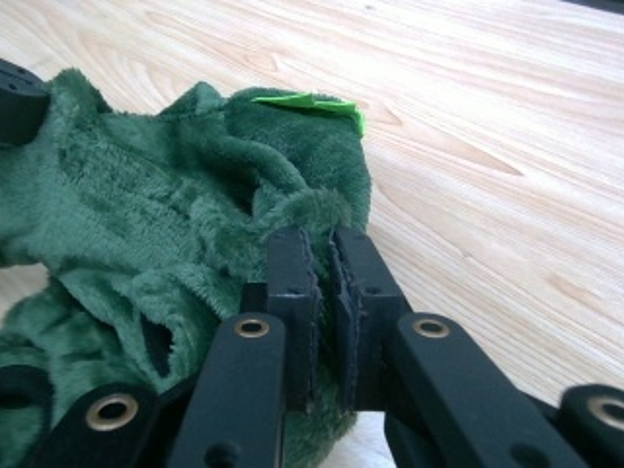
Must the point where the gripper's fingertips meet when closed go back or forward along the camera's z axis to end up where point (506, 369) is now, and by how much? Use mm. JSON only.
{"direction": "forward", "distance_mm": 58}

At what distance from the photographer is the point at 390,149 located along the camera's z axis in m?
0.245

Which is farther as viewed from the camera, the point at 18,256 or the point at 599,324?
the point at 599,324

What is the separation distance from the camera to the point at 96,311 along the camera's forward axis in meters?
0.143

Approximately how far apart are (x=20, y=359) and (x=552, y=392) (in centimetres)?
19.9

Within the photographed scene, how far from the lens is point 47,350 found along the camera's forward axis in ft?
0.492

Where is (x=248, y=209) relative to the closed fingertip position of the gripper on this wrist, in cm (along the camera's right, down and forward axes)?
(-1.9, -1.4, 1.7)

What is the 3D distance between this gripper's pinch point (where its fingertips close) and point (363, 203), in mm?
28

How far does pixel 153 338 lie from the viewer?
117mm

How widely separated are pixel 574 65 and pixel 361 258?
0.275 meters

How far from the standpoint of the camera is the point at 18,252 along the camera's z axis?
0.501 ft

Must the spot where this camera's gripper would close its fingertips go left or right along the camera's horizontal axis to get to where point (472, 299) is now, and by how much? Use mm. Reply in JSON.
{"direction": "right", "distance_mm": 69}

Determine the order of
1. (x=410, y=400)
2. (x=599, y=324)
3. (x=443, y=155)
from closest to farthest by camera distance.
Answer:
(x=410, y=400)
(x=599, y=324)
(x=443, y=155)

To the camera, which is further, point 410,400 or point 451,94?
point 451,94

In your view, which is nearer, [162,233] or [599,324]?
[162,233]

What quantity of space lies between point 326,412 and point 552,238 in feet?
0.530

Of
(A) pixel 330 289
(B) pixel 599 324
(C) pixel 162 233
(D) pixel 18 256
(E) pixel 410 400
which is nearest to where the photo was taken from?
(E) pixel 410 400

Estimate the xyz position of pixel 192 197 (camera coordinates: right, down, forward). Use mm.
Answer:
(-37, -11, 127)

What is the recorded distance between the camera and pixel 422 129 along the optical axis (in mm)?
254

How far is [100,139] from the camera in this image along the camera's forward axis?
148 mm

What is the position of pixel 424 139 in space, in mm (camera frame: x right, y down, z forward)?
(64, -54, 249)

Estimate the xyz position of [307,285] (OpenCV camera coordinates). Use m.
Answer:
(-0.001, 0.009, 0.077)

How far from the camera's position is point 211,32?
0.330 m

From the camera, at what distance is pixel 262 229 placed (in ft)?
0.329

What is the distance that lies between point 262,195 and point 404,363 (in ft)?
0.217

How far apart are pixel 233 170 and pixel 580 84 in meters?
0.242

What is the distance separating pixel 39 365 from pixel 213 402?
130 millimetres
